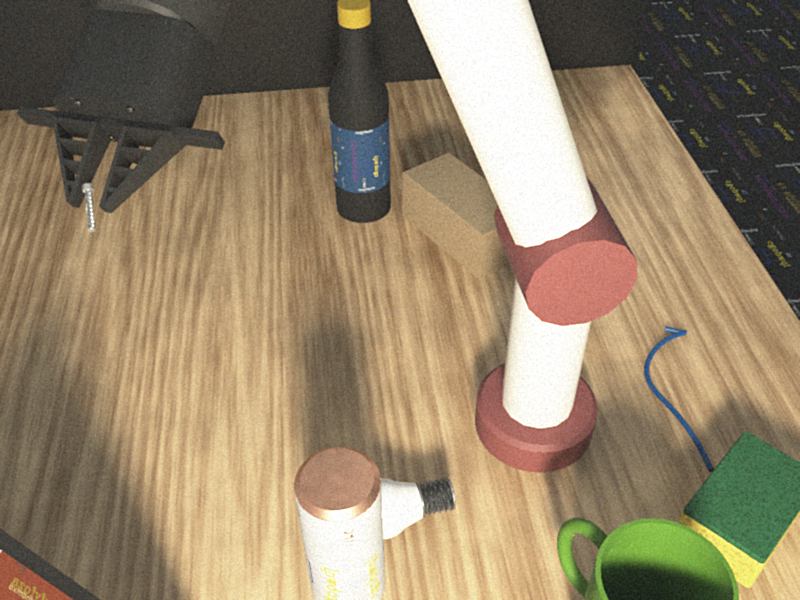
Measured from the camera, the sponge at pixel <747, 505> is 23.6 in away.
The straight-line distance between the bottle at pixel <359, 121> and the spot at pixel <458, 3> is 16.3 in.
From the viewpoint of this photo, the bottle at pixel <359, 121> is 32.0 in away.
The camera is separated from the mug at pixel <648, 562> by 21.5 in.
